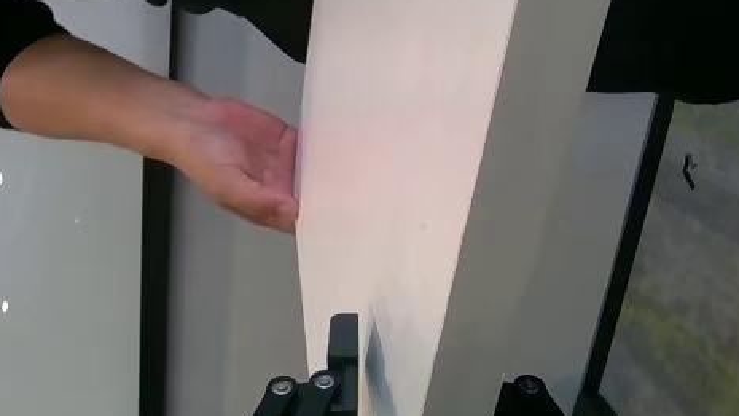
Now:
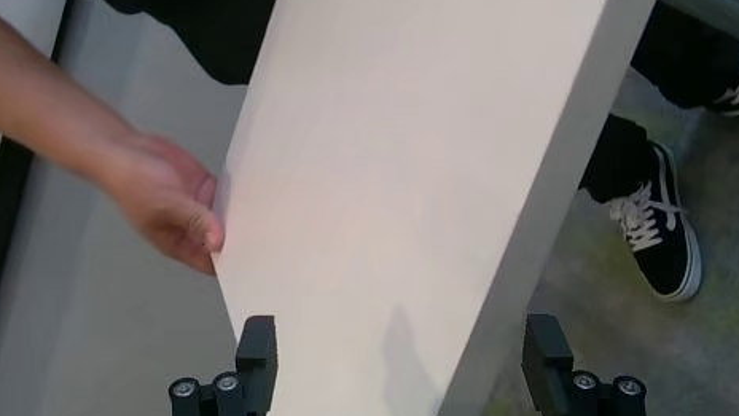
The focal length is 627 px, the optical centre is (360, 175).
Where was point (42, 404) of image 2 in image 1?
[229, 373]
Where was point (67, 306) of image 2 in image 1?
[232, 284]
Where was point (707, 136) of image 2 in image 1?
out of view
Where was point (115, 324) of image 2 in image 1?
[279, 295]
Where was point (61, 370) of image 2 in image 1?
[239, 342]
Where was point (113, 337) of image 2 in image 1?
[280, 307]
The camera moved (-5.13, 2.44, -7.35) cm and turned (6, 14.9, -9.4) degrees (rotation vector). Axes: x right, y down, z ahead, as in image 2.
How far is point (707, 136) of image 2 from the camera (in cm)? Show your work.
In image 1: out of view, so can't triangulate
Estimated depth ≈ 104.1 cm
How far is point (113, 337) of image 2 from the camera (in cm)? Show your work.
In image 1: (280, 307)
Lens distortion: small
Corrected for the turn = (280, 307) rotated by (-6, -14.9, 9.4) degrees = (71, 360)
Shift in x = 71 - 113 = -42 px
Pixels from centre = 71 - 360 = -289 px
Depth = (focal length * move right - pixels from centre * move ahead) / shift = (627 * (-5.13) - (-289) * (-7.35)) / (-42) = (-3216.51 - 2124.15) / (-42) = -5340.66 / (-42) = 127.2 cm
